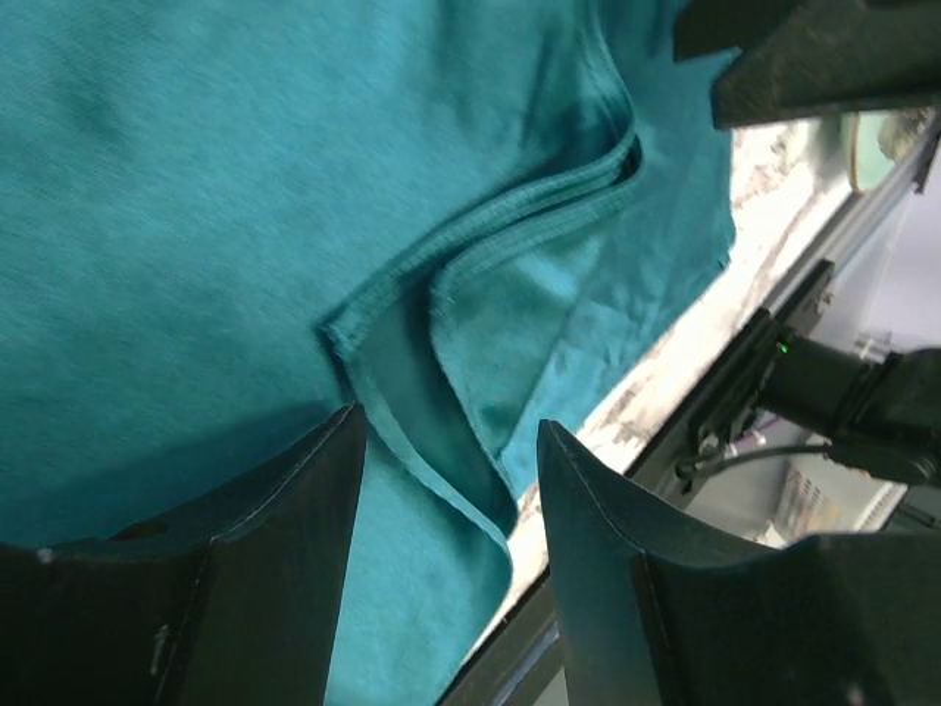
[request] How far the fingers are from the cloth @ (438, 212) in centimetres?
[reply] 5.8 centimetres
